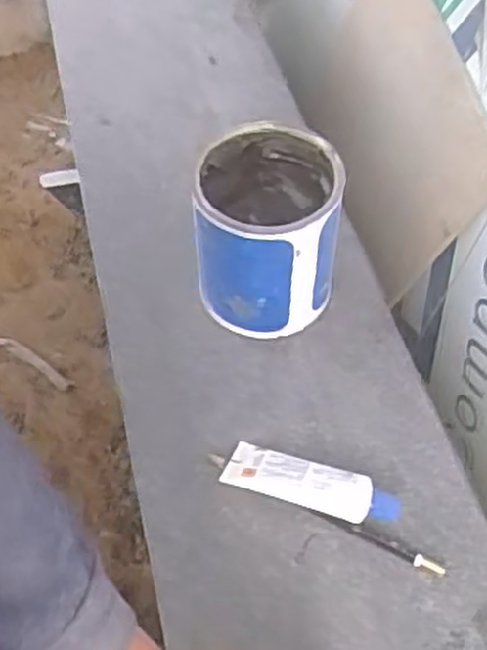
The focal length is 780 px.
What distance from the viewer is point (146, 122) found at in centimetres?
73.2

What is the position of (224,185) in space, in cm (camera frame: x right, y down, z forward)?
(-1.4, -10.0, 55.4)

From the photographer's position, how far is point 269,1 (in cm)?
119.1

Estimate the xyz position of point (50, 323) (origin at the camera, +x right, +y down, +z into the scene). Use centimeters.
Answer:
(-19.2, -0.1, 76.6)

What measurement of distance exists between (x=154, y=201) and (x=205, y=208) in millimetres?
174

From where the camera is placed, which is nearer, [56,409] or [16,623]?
[16,623]

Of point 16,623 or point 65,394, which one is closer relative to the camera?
point 16,623

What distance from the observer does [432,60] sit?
2.745 ft

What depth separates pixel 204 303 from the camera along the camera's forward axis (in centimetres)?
57.9

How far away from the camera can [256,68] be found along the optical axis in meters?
0.788

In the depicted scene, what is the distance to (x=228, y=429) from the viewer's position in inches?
21.30

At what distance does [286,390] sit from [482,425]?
0.367 meters

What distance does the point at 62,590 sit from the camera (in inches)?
12.09

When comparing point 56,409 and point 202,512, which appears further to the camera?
point 56,409

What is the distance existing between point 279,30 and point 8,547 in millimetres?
1047

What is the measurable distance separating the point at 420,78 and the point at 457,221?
19.0 cm

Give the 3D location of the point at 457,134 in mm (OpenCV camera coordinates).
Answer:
(219, -195, 801)

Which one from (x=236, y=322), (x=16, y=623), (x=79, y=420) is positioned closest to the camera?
(x=16, y=623)

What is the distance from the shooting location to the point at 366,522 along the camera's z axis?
1.647 feet

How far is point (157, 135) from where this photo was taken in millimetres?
725

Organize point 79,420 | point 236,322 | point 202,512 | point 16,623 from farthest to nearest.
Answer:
1. point 79,420
2. point 236,322
3. point 202,512
4. point 16,623

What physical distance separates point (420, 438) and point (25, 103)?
71.4 cm

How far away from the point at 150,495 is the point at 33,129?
620 millimetres
